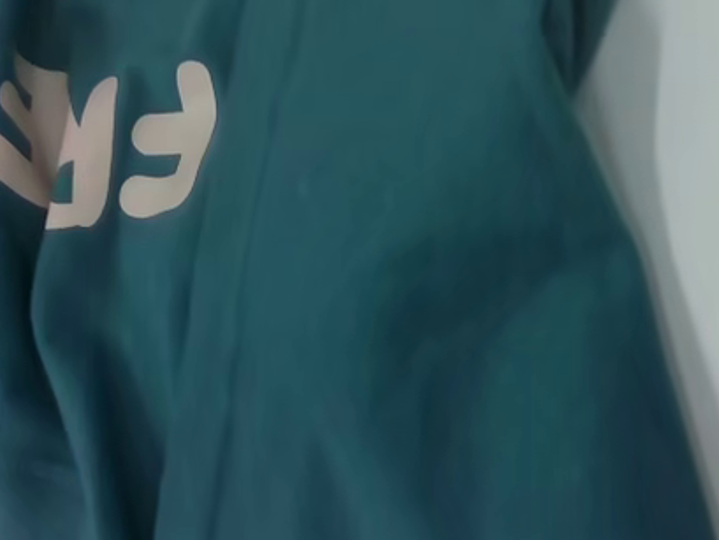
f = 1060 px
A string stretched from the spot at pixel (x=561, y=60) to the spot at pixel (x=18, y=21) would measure 19 centimetres.
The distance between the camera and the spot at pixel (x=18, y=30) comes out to 35 centimetres.
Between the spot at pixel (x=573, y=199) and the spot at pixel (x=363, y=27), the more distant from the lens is the spot at pixel (x=363, y=27).
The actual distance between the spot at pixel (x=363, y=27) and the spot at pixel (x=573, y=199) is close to 8 centimetres.
